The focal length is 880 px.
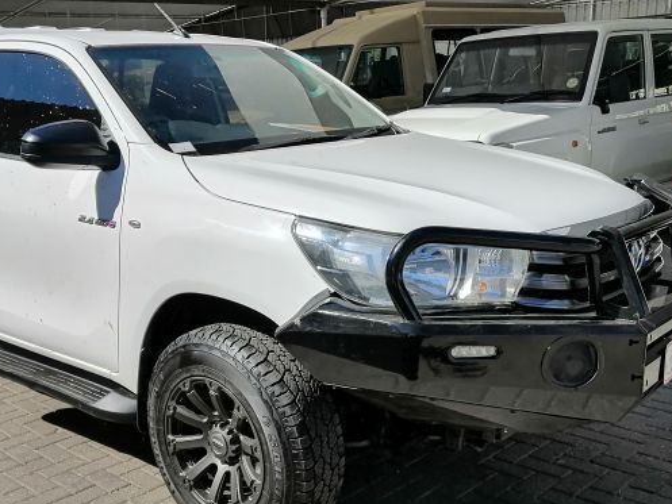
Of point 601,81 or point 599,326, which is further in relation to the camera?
point 601,81

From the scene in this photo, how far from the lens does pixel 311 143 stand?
152 inches

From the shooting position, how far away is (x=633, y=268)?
2.99 meters

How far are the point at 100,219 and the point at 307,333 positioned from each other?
1.16 metres

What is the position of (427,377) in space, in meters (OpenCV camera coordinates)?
(0.29, 0.39, 2.75)

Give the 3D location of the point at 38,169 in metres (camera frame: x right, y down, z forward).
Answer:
(-1.29, -0.36, 3.76)

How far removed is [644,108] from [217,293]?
262 inches

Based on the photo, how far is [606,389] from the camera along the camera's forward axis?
2818mm

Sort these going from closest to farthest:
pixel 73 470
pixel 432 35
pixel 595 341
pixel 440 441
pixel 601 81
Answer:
1. pixel 595 341
2. pixel 440 441
3. pixel 73 470
4. pixel 601 81
5. pixel 432 35

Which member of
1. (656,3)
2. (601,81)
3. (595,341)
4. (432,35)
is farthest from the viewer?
(656,3)

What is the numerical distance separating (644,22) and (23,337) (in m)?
6.98

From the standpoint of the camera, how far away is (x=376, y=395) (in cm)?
287

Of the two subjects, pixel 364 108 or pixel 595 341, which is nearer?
pixel 595 341

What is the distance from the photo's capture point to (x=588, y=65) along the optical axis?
8.32 metres

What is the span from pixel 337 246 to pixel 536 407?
32.0 inches

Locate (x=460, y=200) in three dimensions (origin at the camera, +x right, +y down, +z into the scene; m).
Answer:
(0.42, -0.17, 3.05)

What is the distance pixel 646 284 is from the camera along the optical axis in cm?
339

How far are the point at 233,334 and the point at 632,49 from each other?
6718 millimetres

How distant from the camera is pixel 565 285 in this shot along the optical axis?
2968mm

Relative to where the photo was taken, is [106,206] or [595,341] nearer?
[595,341]

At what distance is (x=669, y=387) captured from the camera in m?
4.91

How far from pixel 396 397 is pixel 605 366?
652 mm

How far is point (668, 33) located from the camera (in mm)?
8949
